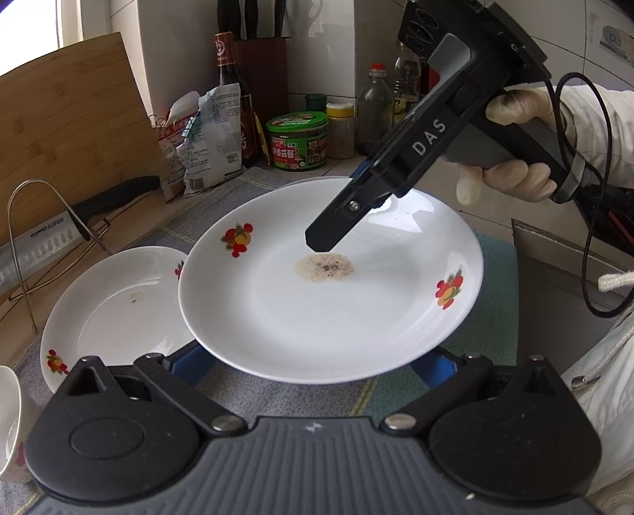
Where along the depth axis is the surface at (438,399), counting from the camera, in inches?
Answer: 2.7 in
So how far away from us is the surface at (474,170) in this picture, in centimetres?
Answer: 16.6 cm
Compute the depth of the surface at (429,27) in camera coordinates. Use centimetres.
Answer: 12.6 cm
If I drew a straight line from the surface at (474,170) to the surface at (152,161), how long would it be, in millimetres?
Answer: 376 mm
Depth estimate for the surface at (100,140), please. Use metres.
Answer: 0.271 m
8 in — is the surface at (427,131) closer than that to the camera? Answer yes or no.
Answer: yes
